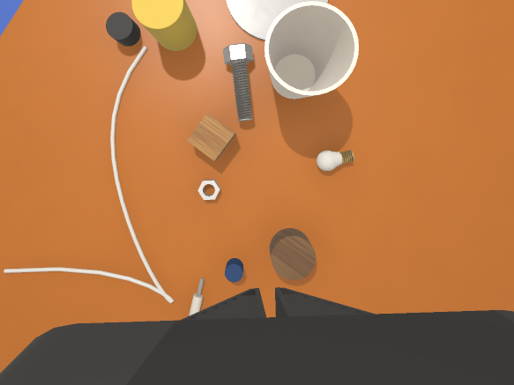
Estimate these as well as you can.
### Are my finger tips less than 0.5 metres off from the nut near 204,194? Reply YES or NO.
YES

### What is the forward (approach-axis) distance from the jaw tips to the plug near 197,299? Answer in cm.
22.8

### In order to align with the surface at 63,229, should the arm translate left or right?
left

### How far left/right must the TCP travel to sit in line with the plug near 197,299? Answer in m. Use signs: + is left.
0.052

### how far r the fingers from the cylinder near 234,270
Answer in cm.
22.6

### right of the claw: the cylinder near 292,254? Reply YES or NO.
YES

